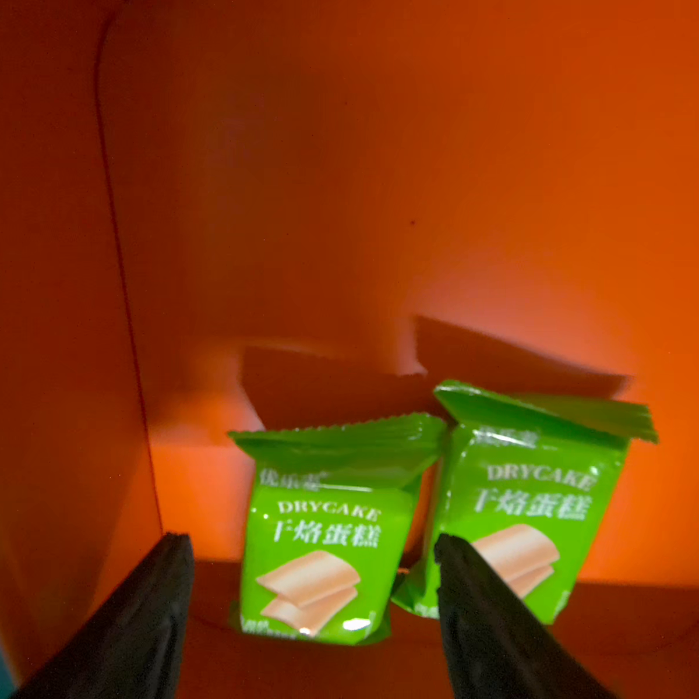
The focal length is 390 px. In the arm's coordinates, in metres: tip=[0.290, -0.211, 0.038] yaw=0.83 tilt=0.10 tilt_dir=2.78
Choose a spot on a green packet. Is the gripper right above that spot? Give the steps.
Green packet: pixel (337, 479)
Where the gripper would land: (317, 527)
Error right in the picture ~ 0.005 m
Error up in the picture ~ 0.014 m
Picture right, in the arm's axes = (cos(yaw), sin(yaw)) = (cos(0.83), sin(0.83)) = (0.675, 0.738)
Picture up, in the arm's axes = (-sin(yaw), cos(yaw)) = (-0.738, 0.675)
Move = error right * picture right + error up * picture up = 0.005 * (0.675, 0.738) + 0.014 * (-0.738, 0.675) = (-0.007, 0.013) m
Goal = tip + move = (0.290, -0.211) + (-0.007, 0.013) = (0.283, -0.198) m
Length of the move = sqrt((-0.007)**2 + 0.013**2) = 0.015 m
Lined up (within 0.02 m)? 0.015 < 0.02, so yes
